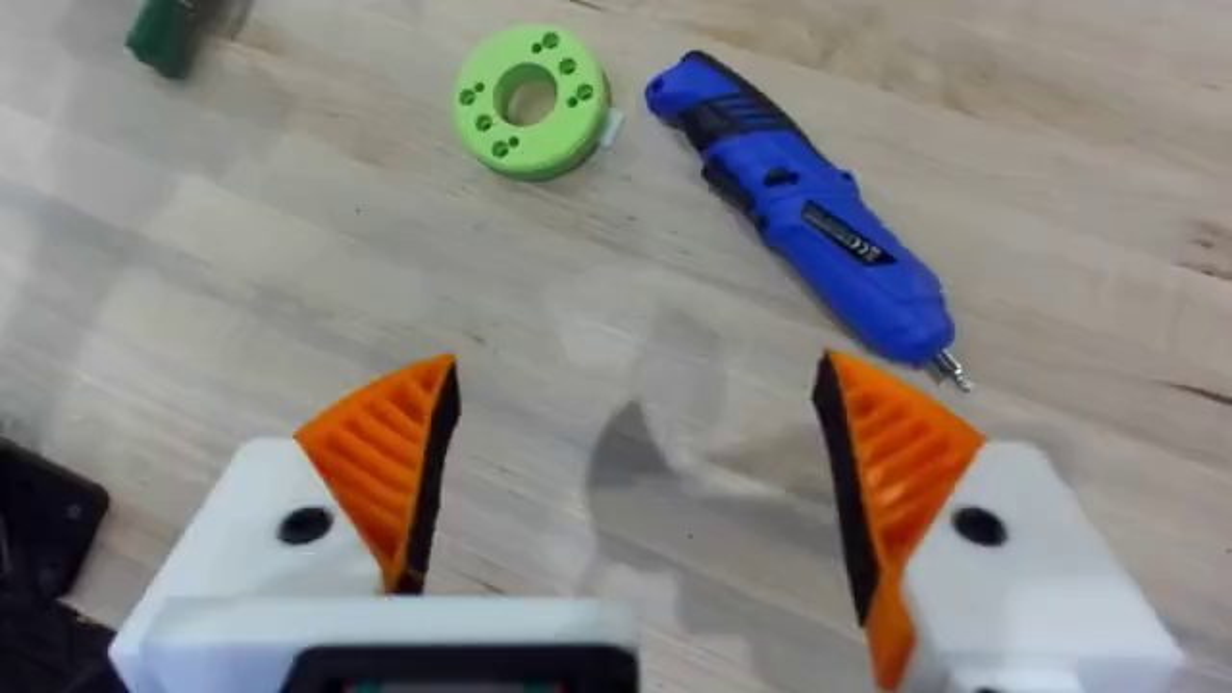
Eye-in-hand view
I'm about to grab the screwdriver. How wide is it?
0.05 m
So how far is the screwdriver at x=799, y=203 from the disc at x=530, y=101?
0.18 m
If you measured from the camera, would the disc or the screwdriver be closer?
the screwdriver
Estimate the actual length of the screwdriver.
0.22 m
